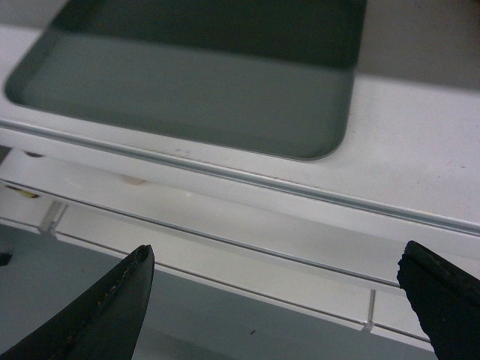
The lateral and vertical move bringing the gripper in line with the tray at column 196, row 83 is 6.4 cm left and 0.6 cm up.
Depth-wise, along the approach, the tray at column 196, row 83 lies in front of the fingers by 24.5 cm.
